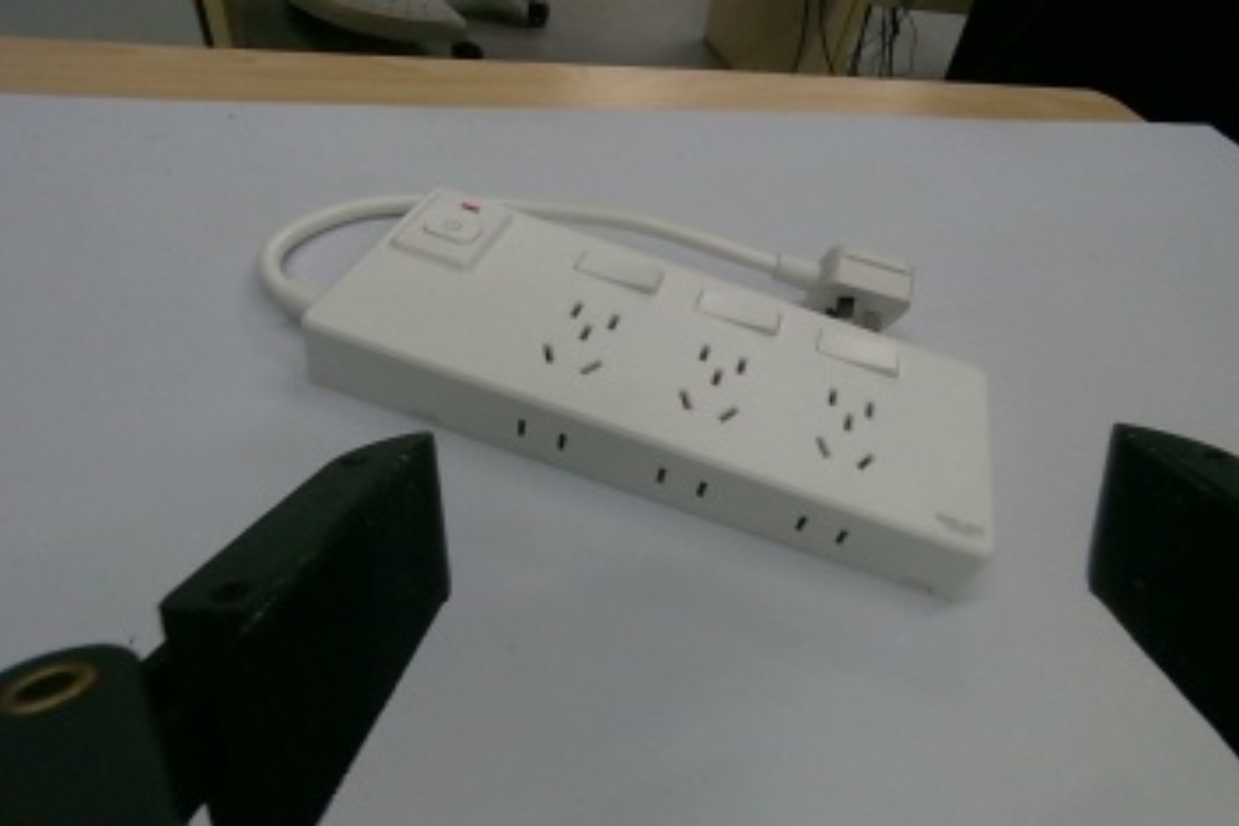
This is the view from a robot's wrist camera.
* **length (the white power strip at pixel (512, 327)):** 20.9 cm.
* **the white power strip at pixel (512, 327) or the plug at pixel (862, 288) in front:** The white power strip.
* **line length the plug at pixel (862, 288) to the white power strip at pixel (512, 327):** 13.0 cm.
